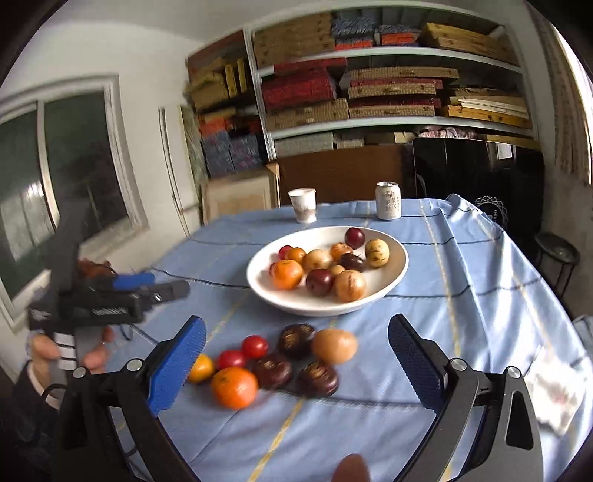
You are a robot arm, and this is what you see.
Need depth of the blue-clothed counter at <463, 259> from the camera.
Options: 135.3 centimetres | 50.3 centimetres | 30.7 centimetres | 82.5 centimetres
30.7 centimetres

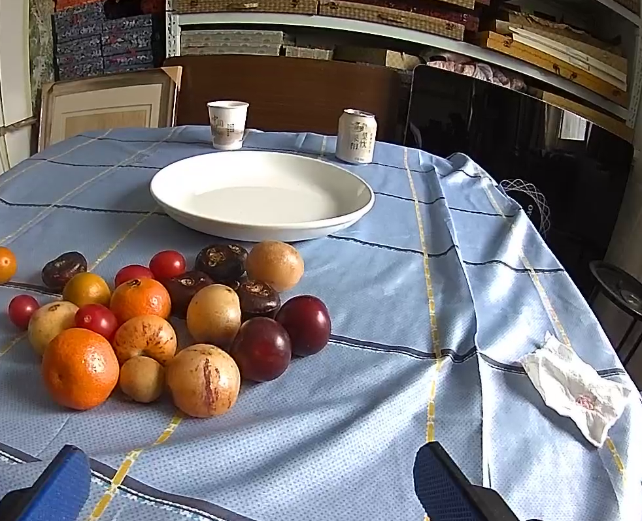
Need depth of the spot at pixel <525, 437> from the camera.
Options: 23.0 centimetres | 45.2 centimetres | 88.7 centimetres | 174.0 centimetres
23.0 centimetres

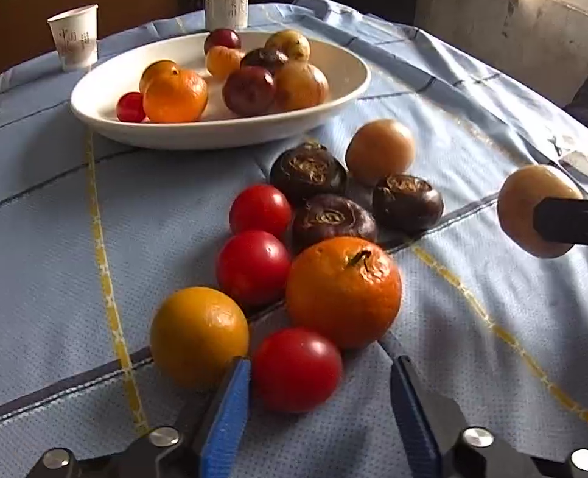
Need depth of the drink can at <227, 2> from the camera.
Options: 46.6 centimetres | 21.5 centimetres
46.6 centimetres

